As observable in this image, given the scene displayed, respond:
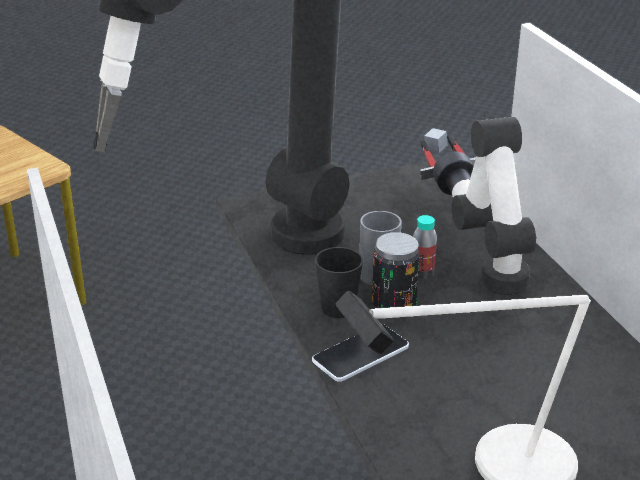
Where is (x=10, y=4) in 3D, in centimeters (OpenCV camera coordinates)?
(-160.3, -121.9, 549.8)

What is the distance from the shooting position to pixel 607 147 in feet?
6.606

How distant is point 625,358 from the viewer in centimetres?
172.2

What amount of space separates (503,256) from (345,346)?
333 millimetres

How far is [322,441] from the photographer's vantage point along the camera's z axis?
106.64 inches

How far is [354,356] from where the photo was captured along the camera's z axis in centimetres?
171.1

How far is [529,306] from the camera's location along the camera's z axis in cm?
134.5

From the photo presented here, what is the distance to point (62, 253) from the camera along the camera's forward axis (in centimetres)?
174.9

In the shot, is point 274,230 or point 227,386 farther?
point 227,386

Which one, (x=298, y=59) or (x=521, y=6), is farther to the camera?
(x=521, y=6)

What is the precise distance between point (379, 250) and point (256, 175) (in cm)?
219.1

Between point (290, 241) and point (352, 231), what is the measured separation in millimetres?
145

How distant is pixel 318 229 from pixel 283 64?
2943mm

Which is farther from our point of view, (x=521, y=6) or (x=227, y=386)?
(x=521, y=6)

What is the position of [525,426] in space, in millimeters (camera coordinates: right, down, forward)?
(301, 273, 1556)

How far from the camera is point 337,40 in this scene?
1.838 meters

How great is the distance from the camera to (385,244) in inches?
70.10
